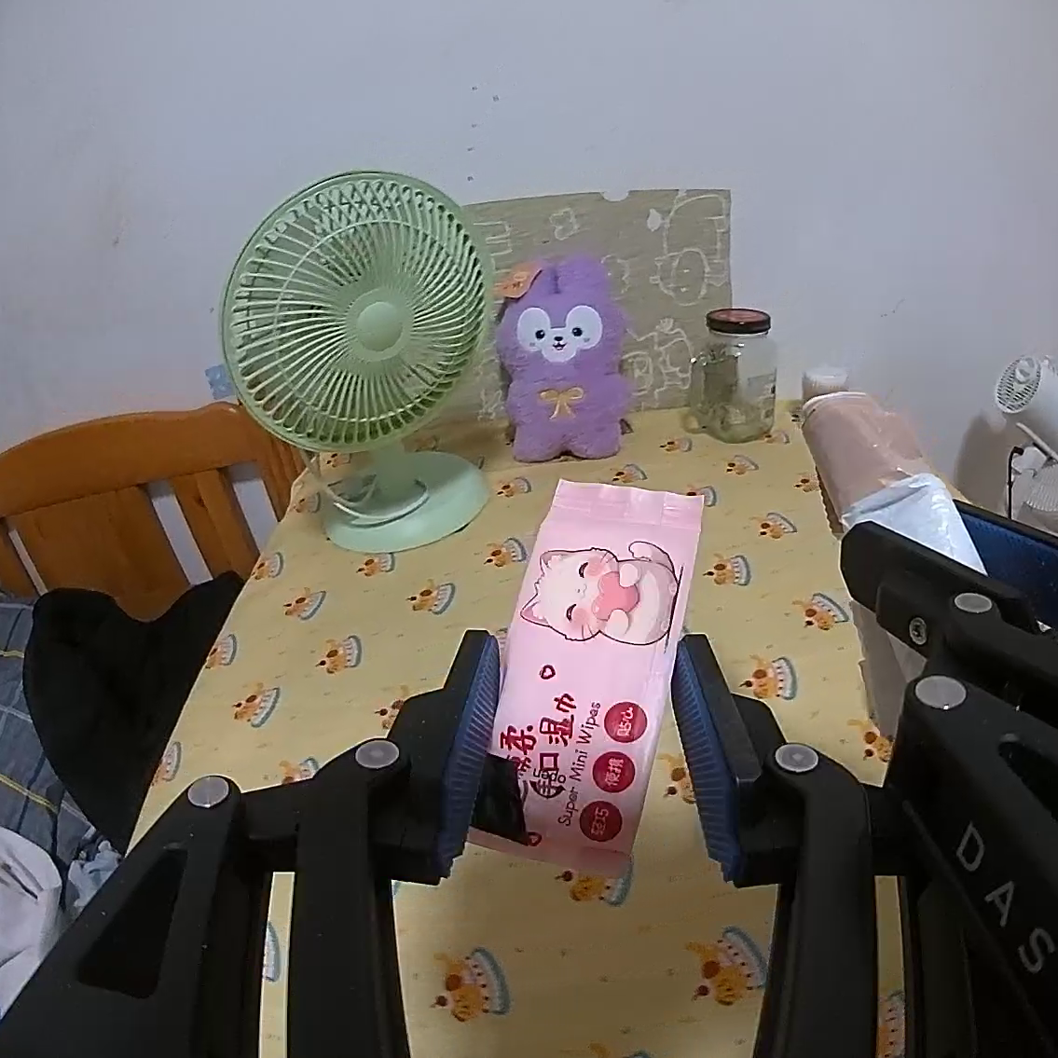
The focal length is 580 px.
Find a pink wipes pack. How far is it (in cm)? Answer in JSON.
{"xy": [602, 602], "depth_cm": 12.6}
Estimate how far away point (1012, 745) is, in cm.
4.8
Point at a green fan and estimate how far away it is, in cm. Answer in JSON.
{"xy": [359, 295], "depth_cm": 36.0}
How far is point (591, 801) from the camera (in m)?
0.103
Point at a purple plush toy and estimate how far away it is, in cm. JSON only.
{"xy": [561, 333], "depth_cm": 58.3}
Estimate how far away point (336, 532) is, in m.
0.517
